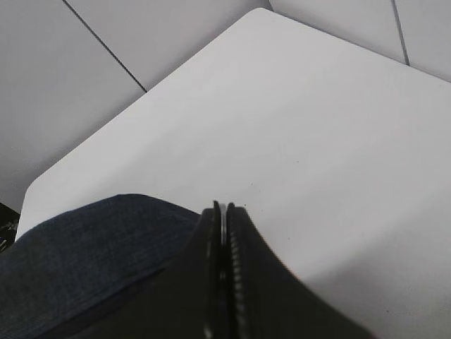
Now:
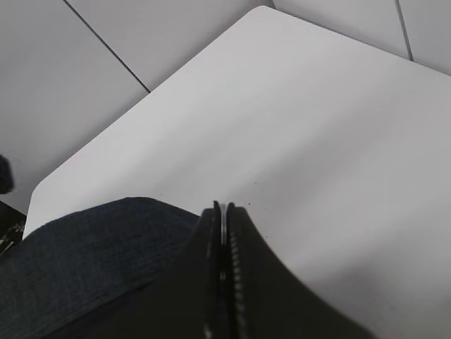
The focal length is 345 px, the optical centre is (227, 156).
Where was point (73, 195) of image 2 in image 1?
[67, 194]
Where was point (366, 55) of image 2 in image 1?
[363, 59]
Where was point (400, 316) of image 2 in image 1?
[395, 319]
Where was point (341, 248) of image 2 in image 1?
[336, 251]
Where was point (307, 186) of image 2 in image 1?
[303, 188]
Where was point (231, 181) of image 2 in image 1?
[227, 183]
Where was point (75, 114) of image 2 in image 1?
[70, 112]
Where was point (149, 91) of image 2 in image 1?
[145, 90]
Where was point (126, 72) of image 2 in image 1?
[123, 71]
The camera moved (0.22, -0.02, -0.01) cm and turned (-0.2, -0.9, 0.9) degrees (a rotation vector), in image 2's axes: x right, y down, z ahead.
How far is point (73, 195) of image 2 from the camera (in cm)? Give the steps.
Same point in image 1: (67, 194)
Lens distortion: small
Corrected for the turn = (67, 194) rotated by (0.2, 0.9, -0.9) degrees = (74, 195)
Shift in x = 74 − 73 = 1 px, too small to triangulate
Depth ≈ 62.8 cm
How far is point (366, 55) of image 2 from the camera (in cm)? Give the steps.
Same point in image 1: (363, 59)
Lens distortion: small
Corrected for the turn = (363, 59) rotated by (0.2, 0.9, -0.9) degrees = (368, 55)
Shift in x = 368 − 366 = 2 px, too small to triangulate
Depth ≈ 41.5 cm
